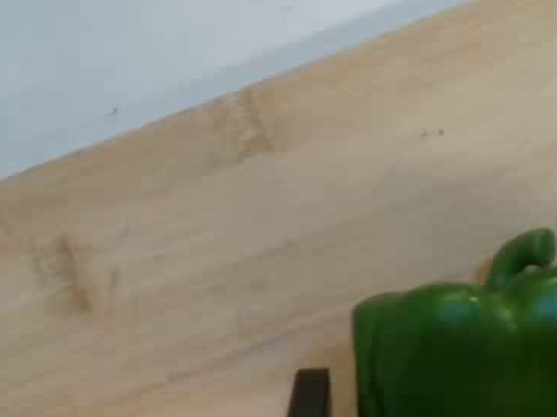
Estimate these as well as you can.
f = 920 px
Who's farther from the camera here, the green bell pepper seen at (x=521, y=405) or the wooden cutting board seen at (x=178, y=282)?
the wooden cutting board
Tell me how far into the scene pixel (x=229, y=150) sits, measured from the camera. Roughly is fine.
~25 cm
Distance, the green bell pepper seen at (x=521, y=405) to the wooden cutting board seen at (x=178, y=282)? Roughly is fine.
~10 cm
